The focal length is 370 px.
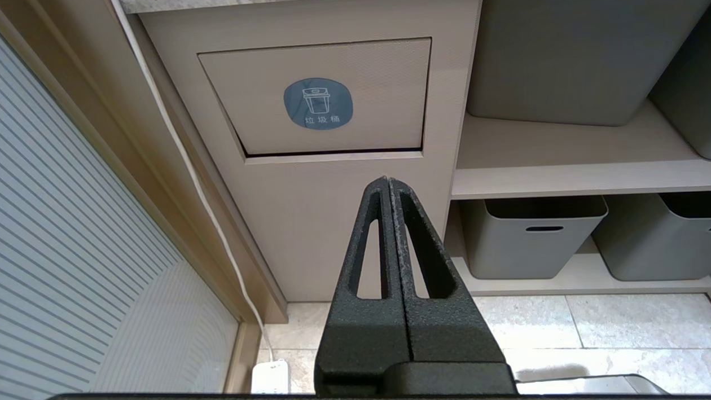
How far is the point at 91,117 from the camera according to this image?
1.463ft

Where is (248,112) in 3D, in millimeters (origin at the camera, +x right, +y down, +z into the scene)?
(-162, -132, 557)

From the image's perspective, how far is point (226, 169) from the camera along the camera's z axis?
639 millimetres

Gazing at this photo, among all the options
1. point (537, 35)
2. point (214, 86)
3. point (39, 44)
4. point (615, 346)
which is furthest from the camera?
point (615, 346)

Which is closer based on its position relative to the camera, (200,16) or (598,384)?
(200,16)

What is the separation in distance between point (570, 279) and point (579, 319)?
0.11 m

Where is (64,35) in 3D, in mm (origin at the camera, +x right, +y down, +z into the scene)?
(-312, -177, 393)

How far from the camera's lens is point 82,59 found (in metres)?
0.42

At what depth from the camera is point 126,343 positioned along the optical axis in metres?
0.53

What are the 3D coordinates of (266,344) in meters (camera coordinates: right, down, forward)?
(-0.250, 0.403, 1.017)

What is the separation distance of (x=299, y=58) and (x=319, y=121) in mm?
114

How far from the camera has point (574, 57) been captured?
0.68m

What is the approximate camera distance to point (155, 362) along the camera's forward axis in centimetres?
59.1

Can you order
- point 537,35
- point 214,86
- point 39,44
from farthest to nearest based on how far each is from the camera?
point 537,35
point 214,86
point 39,44

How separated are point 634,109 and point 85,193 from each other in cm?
97.0

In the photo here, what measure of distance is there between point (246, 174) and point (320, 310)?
1.821 feet

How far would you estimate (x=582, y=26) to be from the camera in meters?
0.63

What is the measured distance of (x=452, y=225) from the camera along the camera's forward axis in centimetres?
114.0

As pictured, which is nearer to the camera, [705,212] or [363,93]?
[363,93]

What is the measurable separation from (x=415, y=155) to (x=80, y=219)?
18.92 inches

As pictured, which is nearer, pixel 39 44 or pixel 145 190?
pixel 39 44

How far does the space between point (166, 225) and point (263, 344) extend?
1.787 feet

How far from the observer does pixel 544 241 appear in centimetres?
85.3
